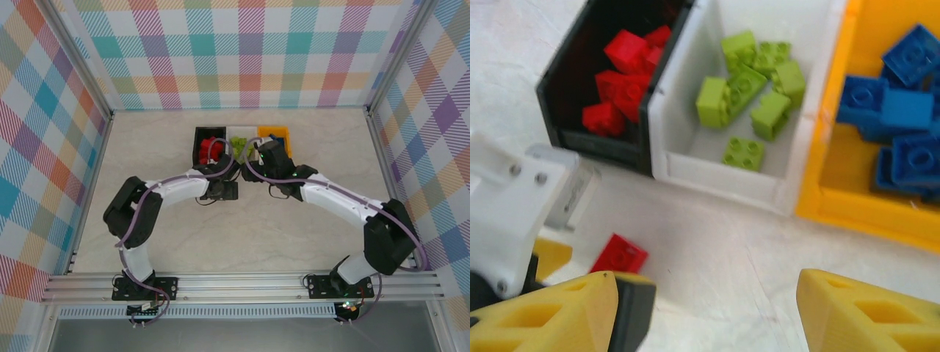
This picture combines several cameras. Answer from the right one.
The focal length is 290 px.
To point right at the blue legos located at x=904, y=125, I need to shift 15 cm to the right and 1 cm up.
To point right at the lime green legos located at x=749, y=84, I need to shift 4 cm to the right and 3 cm up.
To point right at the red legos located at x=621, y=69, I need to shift 9 cm to the left and 4 cm up.
